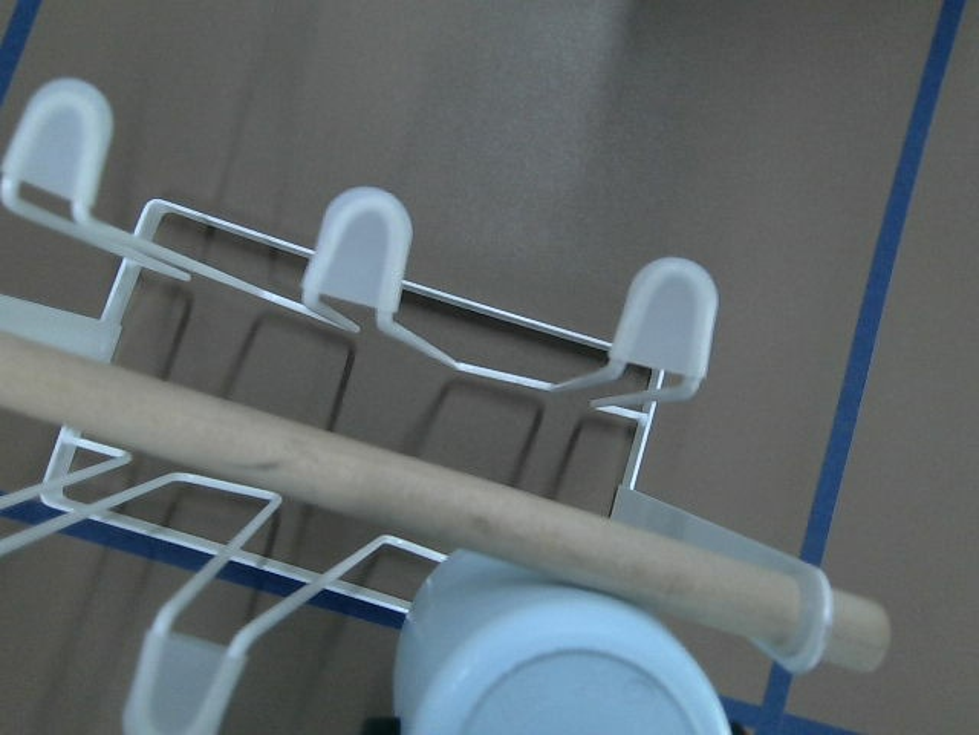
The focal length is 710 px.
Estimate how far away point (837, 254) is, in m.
0.32
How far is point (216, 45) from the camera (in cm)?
31.2
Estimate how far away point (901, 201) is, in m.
0.32
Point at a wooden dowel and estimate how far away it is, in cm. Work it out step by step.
Pixel: (433, 504)
Opposite edges: (384, 526), (405, 457)
Size in the image = sqrt((405 - 384)**2 + (526 - 457)**2) = 72 px
True size ~ 1.3 cm
Distance from the camera = focal length * true size / size in the image = 710 * 1.3 / 72 = 12.8 cm
